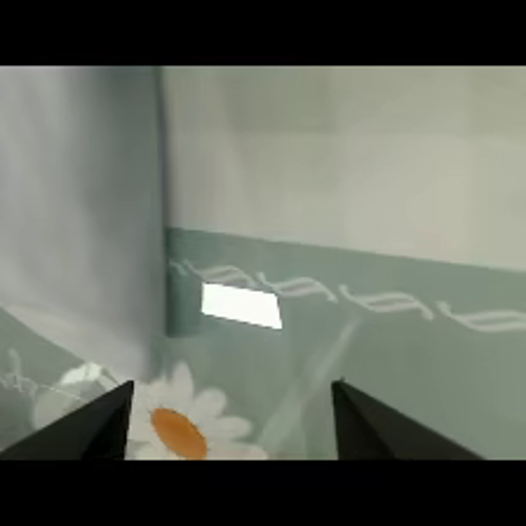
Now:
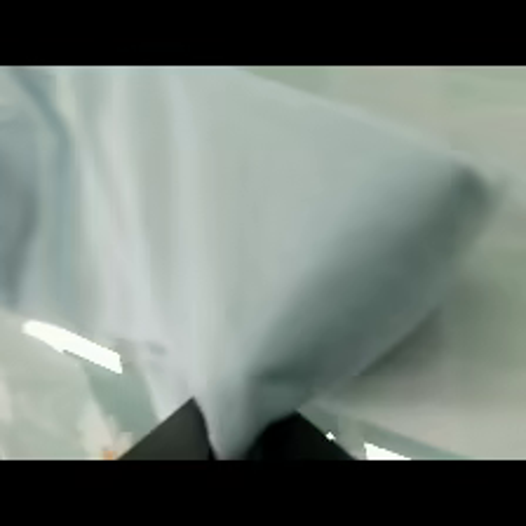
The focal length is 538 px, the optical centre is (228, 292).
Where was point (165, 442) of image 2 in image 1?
on the gripper
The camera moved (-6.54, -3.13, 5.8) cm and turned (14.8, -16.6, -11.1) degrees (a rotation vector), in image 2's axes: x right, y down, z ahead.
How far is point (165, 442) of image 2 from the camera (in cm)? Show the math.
Same point in image 1: it moves with the camera, so can't triangulate
Depth ≈ 14.0 cm
